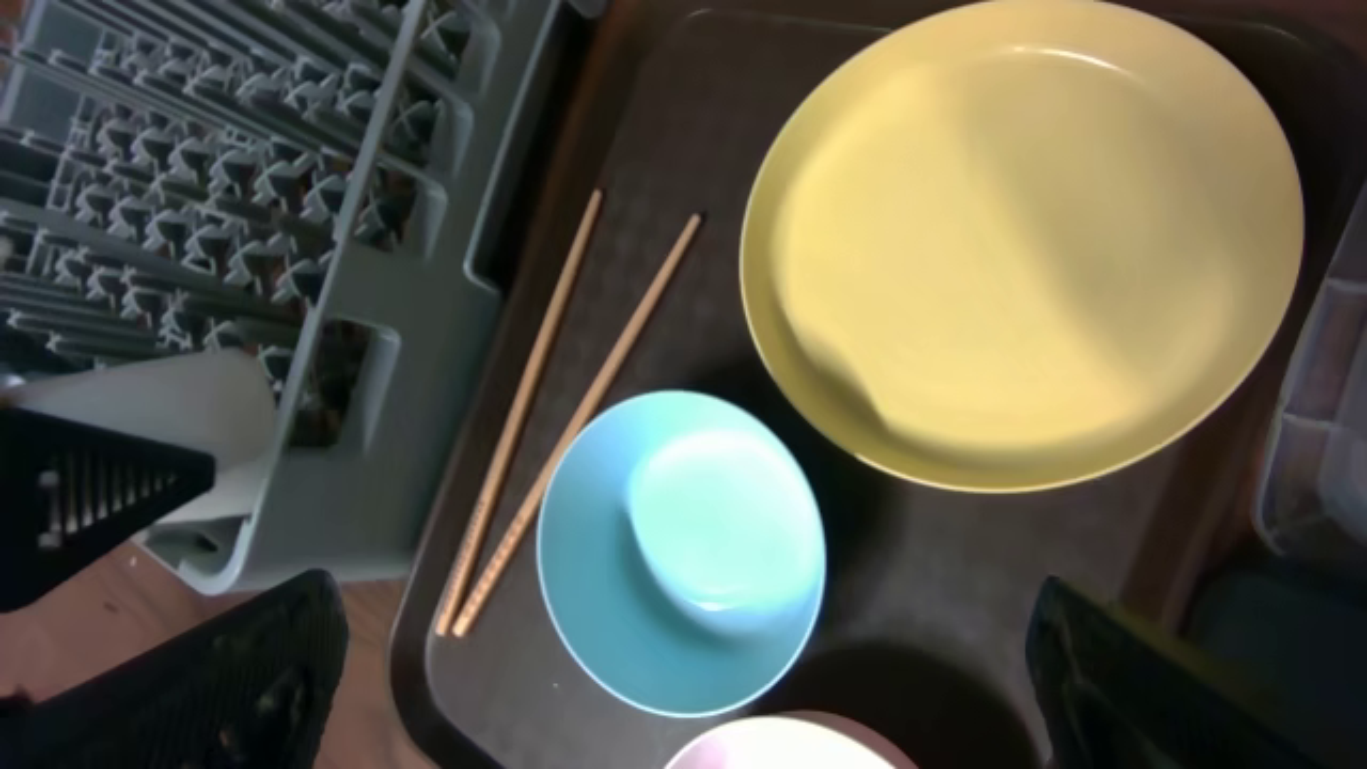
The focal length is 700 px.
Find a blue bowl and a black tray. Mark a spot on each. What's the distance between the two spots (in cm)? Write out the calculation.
Blue bowl: pixel (680, 543), depth ≈ 30.7 cm
Black tray: pixel (699, 77), depth ≈ 33.4 cm
Gap in the image plane ≈ 21.9 cm
Depth gap = 33.4 - 30.7 = 2.7 cm
Total distance = sqrt(gap in the image plane^2 + depth gap^2) = sqrt(21.9^2 + 2.7^2) = 22.1 cm
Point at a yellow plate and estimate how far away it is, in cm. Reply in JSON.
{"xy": [1022, 236], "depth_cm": 26.4}
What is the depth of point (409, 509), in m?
0.354
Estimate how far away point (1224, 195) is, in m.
0.233
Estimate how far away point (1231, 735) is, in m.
0.066
